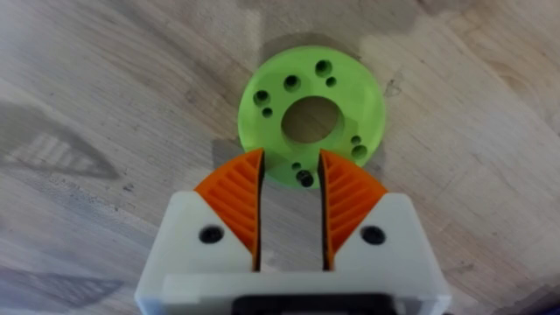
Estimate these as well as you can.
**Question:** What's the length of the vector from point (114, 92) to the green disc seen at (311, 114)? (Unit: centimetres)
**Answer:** 12.5 centimetres

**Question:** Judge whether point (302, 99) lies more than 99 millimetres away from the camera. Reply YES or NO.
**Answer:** YES

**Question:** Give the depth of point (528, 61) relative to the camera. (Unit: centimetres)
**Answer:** 20.6 centimetres

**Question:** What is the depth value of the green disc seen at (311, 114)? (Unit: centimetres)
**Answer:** 21.0 centimetres

